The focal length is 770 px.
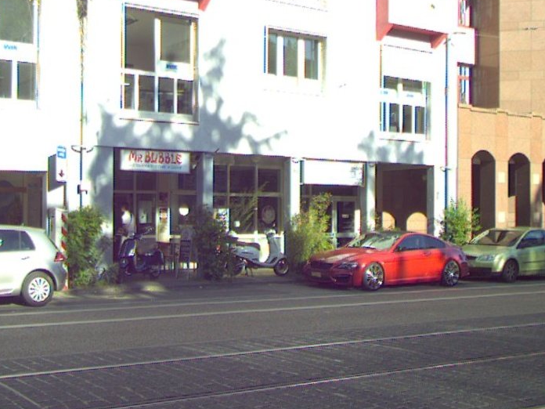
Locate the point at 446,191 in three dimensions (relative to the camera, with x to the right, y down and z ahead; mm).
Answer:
(5232, -388, 24892)

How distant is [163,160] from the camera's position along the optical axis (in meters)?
18.5

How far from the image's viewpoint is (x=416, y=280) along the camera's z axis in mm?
20770

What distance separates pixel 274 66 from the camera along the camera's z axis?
20841 mm

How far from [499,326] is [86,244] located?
9.14m

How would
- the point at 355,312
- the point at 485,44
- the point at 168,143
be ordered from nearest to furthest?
the point at 355,312, the point at 168,143, the point at 485,44

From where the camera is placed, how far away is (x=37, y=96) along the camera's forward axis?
1630 cm

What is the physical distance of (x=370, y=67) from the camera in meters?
22.8

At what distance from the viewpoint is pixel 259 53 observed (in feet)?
66.5

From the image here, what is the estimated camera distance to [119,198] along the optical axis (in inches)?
923

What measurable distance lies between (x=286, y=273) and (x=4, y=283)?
28.8 feet

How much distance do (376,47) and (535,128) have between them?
24.7 ft

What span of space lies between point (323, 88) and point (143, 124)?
5.83 m

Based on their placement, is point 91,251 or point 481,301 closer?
point 481,301

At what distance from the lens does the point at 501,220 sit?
26498 mm

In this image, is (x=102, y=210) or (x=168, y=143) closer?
(x=102, y=210)

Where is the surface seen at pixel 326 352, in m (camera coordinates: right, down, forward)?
(0.54, 1.52, 8.45)

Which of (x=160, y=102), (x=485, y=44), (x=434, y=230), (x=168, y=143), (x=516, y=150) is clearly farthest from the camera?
(x=485, y=44)

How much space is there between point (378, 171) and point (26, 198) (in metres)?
12.7

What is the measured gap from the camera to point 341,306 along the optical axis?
14.3 metres

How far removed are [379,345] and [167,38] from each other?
14495 mm

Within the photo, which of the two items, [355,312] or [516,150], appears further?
[516,150]

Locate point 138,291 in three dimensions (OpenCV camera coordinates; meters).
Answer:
(-2.94, 1.82, 16.68)
